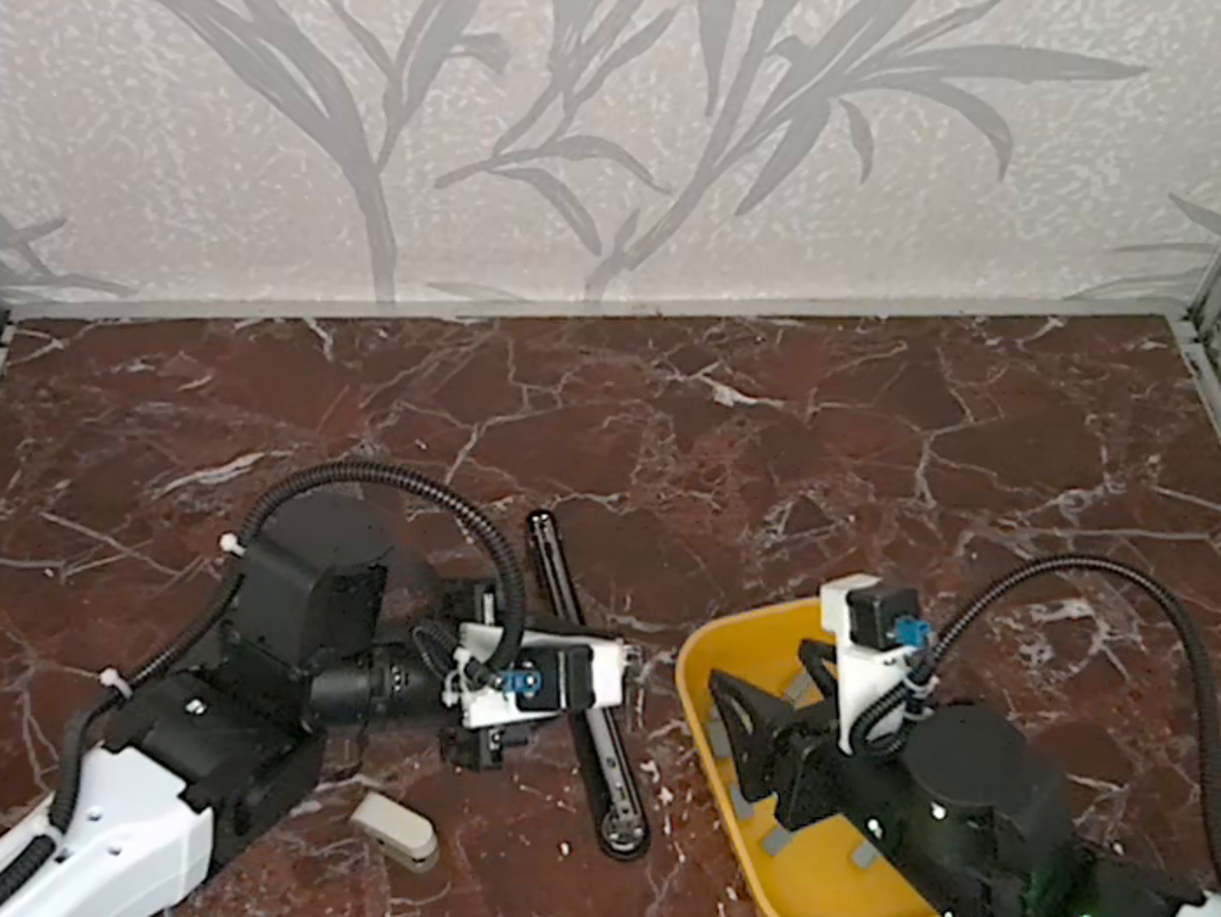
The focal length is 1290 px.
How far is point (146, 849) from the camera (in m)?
0.528
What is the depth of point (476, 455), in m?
1.137
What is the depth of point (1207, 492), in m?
1.119
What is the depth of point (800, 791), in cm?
71.3
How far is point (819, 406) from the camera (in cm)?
117.0
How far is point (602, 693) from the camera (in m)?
0.617
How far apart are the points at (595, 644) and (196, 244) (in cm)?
74.8
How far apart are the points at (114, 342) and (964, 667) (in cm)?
81.3
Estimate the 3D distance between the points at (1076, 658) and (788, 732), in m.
0.400
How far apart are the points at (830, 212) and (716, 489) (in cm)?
29.9
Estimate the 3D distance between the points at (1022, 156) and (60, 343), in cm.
90.6
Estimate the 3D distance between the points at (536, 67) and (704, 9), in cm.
14.6
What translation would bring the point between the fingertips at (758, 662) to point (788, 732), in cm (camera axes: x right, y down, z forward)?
0.2, 2.2, -9.0
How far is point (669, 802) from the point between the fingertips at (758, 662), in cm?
17.6
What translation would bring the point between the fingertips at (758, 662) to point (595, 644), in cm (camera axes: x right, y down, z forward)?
-11.0, -4.3, -18.7
